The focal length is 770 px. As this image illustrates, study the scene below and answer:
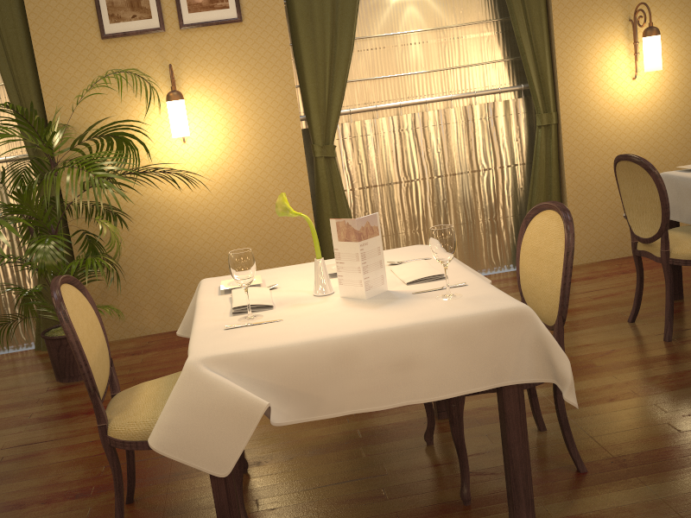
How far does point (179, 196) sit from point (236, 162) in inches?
17.7

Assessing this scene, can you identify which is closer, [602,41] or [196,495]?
[196,495]

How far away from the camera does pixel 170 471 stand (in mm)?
3191

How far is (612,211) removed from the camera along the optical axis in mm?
5659

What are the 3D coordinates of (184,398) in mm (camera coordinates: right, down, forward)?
(-454, 393, 2152)

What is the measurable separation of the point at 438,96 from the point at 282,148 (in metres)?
1.23

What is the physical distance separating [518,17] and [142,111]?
2.66 metres

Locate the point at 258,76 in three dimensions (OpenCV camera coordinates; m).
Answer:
(-0.58, -1.23, 5.10)

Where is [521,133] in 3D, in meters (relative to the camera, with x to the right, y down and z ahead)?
(1.29, -0.92, 5.64)

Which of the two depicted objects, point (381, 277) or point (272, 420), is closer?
point (272, 420)

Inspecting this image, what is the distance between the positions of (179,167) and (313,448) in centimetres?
256

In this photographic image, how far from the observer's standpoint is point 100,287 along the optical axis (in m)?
5.19

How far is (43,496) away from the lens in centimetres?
311

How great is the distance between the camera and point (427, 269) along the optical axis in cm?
278

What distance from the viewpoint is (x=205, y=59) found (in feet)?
16.5

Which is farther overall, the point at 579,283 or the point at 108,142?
the point at 579,283

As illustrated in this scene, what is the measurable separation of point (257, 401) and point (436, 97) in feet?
12.6

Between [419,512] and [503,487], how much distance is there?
33cm

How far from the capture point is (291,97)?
16.9 ft

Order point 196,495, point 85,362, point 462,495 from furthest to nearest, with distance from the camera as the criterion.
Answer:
point 196,495 > point 462,495 > point 85,362

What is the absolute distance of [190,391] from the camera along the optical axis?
215cm

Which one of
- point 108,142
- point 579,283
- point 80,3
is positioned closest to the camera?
point 108,142

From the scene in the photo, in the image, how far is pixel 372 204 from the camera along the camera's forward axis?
5.57 m
